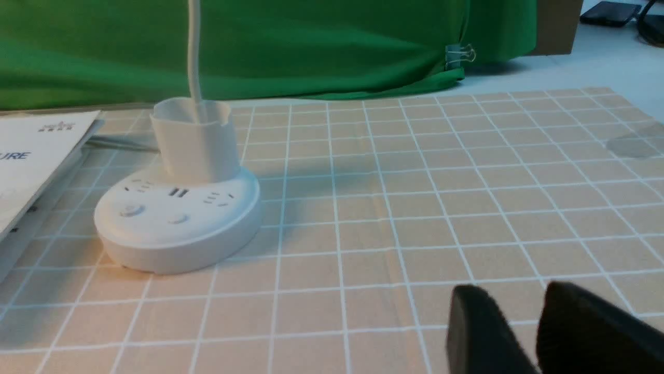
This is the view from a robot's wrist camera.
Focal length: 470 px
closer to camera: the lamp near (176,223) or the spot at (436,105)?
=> the lamp near (176,223)
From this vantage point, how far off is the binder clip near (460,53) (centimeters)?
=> roughly 61.9 centimeters
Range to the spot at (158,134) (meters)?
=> roughly 0.395 meters
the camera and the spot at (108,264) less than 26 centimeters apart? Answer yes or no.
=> no
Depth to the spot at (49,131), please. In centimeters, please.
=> roughly 47.6 centimeters
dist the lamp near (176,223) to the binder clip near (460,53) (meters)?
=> roughly 0.439 meters
